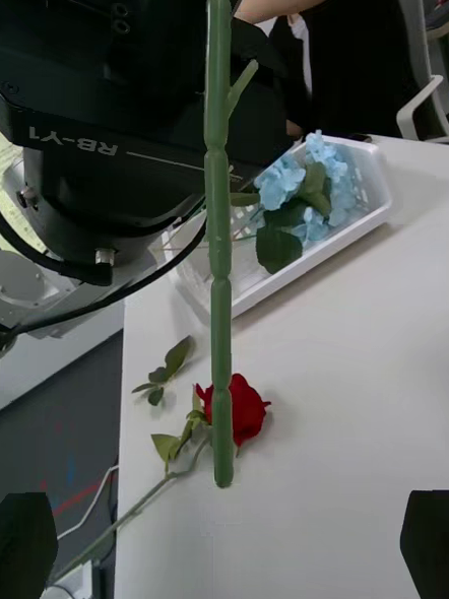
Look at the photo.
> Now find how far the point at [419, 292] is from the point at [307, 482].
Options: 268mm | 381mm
268mm
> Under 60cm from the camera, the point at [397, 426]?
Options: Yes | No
Yes
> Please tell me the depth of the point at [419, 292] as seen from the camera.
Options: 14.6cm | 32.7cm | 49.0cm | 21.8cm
49.0cm
